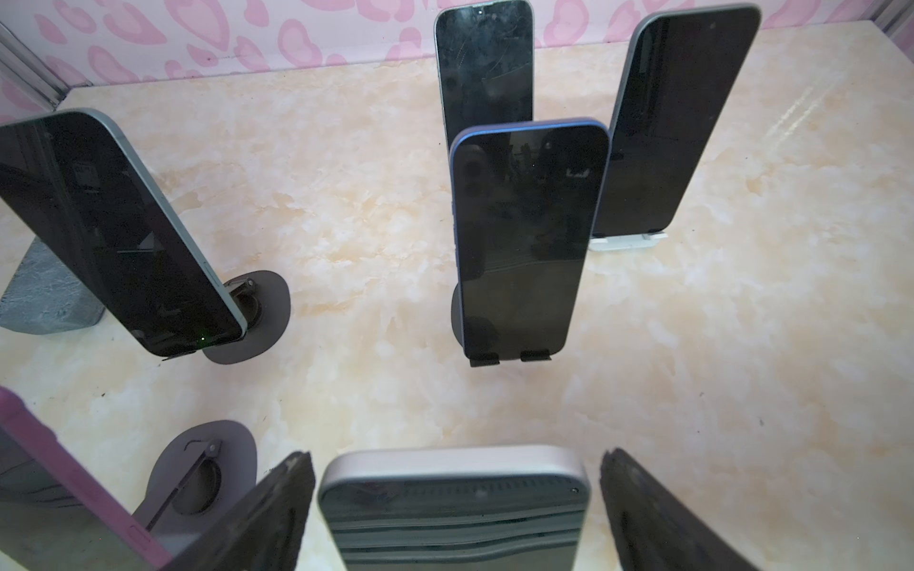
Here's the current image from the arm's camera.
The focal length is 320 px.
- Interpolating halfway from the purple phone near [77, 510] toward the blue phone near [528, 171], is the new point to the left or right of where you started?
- right
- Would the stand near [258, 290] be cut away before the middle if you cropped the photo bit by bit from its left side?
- yes
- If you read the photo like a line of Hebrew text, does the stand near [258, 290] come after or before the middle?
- after
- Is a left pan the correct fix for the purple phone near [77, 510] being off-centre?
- yes
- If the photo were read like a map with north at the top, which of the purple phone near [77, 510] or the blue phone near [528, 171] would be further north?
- the blue phone
